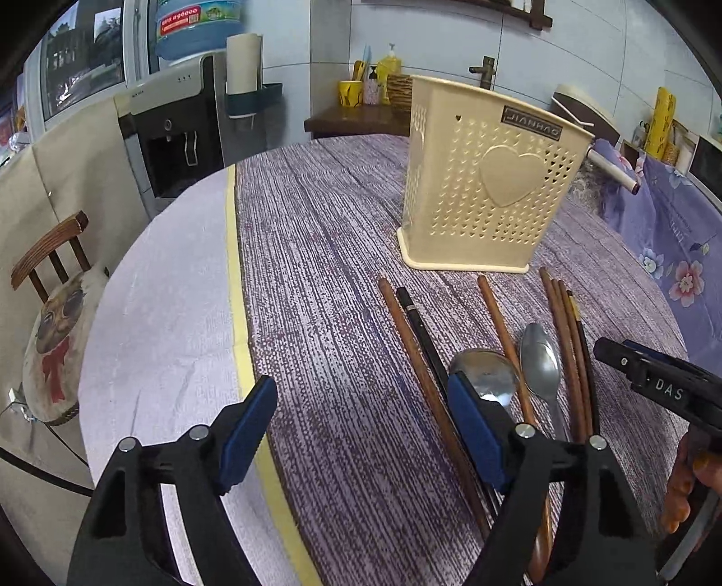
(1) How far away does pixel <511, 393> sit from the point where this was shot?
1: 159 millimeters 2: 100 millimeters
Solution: 1
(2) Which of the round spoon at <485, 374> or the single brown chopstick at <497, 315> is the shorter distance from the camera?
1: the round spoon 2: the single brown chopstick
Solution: 1
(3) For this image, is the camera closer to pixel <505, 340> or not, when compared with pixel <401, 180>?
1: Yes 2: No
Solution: 1
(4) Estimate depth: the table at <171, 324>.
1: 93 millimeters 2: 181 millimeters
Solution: 2
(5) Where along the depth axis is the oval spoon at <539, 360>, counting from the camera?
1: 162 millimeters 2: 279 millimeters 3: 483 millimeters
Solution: 1
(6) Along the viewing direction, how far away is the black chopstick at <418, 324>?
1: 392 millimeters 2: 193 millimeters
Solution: 2
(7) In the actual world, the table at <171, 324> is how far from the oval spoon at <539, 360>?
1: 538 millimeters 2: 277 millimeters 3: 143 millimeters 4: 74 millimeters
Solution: 2
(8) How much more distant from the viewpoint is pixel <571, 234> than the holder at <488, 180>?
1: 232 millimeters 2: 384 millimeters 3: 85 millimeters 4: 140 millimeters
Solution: 4
